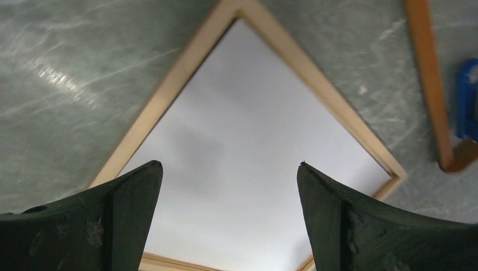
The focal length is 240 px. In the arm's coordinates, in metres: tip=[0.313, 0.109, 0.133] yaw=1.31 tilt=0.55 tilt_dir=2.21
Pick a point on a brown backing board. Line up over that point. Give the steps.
Brown backing board: at (276, 40)
Where the gripper would land: (190, 101)
Error right in the image ≈ 0.087 m
Error up in the image ≈ 0.059 m
Image right, in the arm's axes = (cos(yaw), sin(yaw)) = (cos(1.31), sin(1.31)) = (0.258, 0.966)
Image up, in the arm's axes = (-sin(yaw), cos(yaw)) = (-0.966, 0.258)
Move = error right × image right + error up × image up = 0.087 × (0.258, 0.966) + 0.059 × (-0.966, 0.258) = (-0.035, 0.099) m
Goal = tip + move = (0.313, 0.109) + (-0.035, 0.099) = (0.278, 0.208) m
Length of the move = √((-0.035)² + 0.099²) = 0.105 m
Lined up to begin with (within 0.02 m)? 0.105 ≥ 0.02, so no
